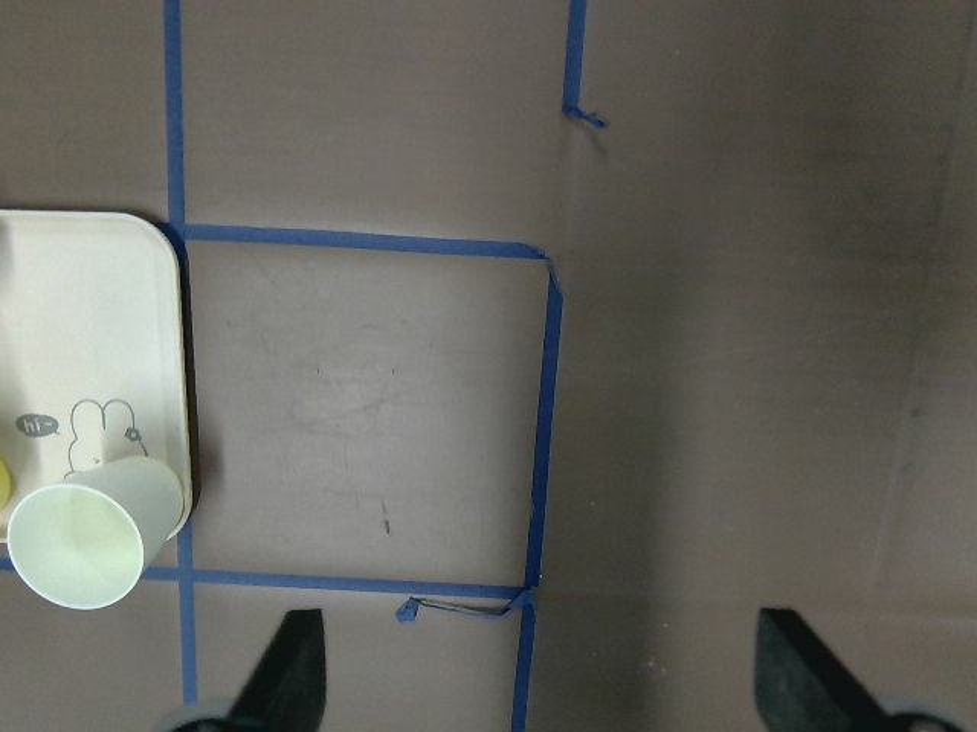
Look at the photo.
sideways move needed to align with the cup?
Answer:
10.8 inches left
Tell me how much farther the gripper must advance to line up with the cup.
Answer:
11.1 inches
